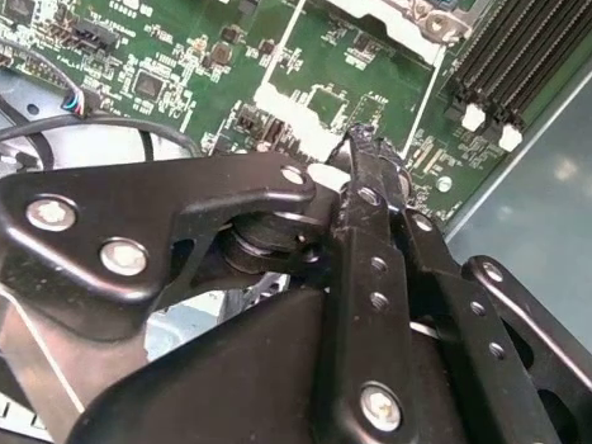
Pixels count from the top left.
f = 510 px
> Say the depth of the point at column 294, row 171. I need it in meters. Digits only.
0.115
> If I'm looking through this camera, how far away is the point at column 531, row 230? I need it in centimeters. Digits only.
20.3
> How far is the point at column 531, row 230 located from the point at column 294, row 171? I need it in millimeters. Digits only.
132
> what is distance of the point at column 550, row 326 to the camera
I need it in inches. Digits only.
4.2
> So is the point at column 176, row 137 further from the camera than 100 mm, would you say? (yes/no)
Yes.
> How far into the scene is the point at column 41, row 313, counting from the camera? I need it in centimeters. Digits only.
6.8
